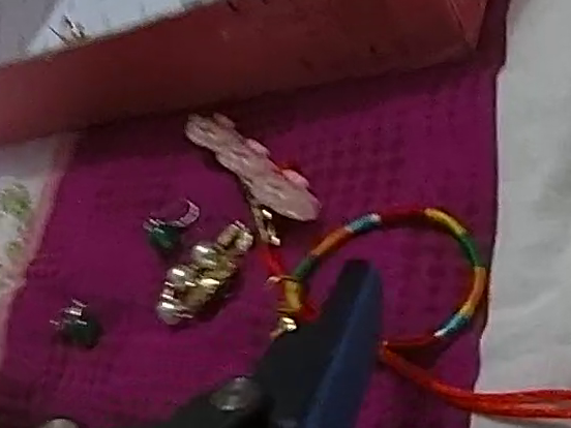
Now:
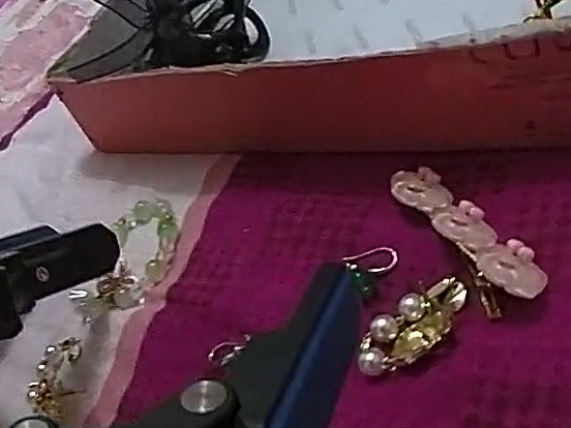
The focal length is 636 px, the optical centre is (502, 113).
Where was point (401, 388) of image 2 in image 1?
[198, 333]
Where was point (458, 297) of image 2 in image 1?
[246, 240]
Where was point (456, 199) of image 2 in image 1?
[244, 139]
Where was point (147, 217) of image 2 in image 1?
[9, 204]
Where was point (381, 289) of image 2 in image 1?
[183, 242]
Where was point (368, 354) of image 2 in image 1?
[166, 303]
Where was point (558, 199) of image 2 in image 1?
[334, 133]
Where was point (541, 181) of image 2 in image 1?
[322, 118]
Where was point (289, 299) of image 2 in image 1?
[112, 260]
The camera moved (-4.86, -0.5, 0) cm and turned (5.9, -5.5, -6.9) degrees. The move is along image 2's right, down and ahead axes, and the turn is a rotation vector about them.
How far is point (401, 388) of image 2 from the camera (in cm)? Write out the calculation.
In image 1: (198, 333)
Lens distortion: too large to triangulate
Depth ≈ 14.7 cm
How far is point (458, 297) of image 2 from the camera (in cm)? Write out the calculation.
In image 1: (246, 240)
Lens distortion: too large to triangulate
Depth ≈ 16.4 cm
